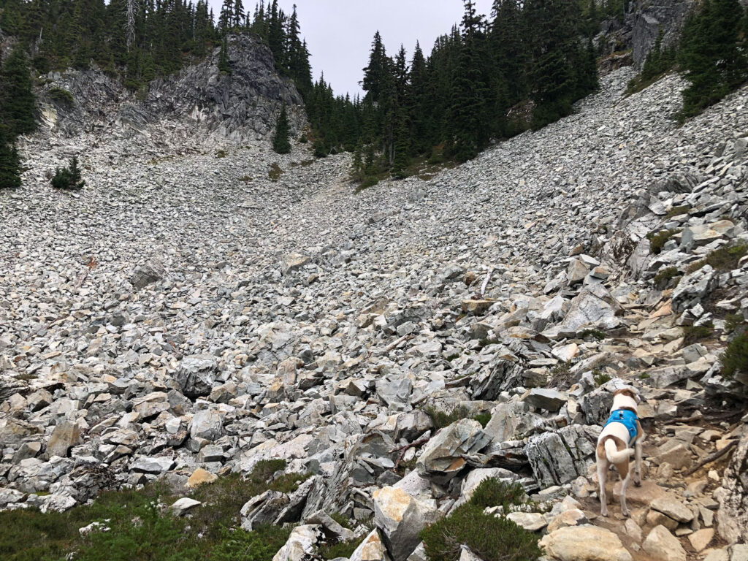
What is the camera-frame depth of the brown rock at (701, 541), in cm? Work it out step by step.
Edge pixels: (690, 543), (714, 531)
Actual size across the view ≈ 26.9 cm
Apparent size = √((714 - 690)² + (543 - 531)²) = 27 px
Focal length ≈ 400 px
Distance = focal length · actual size / apparent size = 400 · 26.9 / 27 = 398.5 cm
